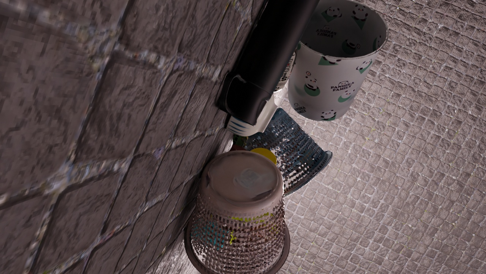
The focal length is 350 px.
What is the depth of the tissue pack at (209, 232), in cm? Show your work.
Edge pixels: (192, 226), (226, 241)
Physical size ≈ 8.9 cm
Apparent size = √((226 - 192)² + (241 - 226)²) = 37 px
Distance = focal length · physical size / apparent size = 350 · 8.9 / 37 = 84.2 cm
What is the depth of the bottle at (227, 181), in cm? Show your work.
Edge pixels: (227, 151), (227, 218)
Physical size ≈ 16.3 cm
Apparent size = 218 - 151 = 67 px
Distance = focal length · physical size / apparent size = 350 · 16.3 / 67 = 85.1 cm
